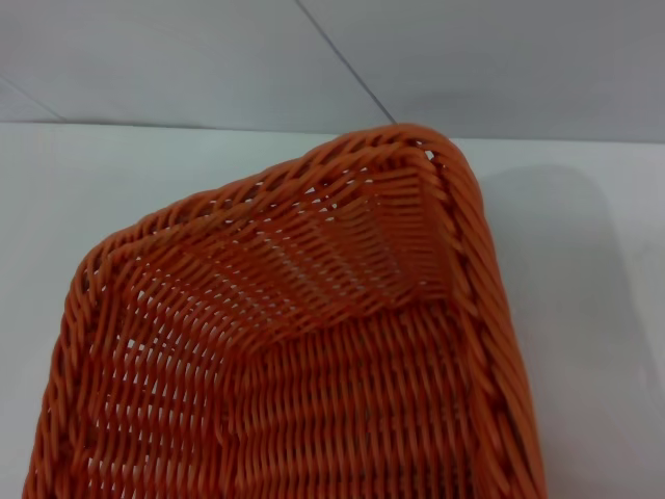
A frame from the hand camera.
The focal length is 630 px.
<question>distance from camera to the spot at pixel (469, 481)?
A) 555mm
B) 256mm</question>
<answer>B)</answer>
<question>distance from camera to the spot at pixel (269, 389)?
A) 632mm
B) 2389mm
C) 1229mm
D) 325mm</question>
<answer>D)</answer>
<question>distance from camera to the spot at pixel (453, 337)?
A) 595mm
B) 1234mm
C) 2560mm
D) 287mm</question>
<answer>D)</answer>
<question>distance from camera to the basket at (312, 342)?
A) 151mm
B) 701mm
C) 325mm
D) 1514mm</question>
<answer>C)</answer>
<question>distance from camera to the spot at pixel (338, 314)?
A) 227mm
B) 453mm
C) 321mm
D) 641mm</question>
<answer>C)</answer>
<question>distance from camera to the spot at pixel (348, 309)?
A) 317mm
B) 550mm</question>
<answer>A)</answer>
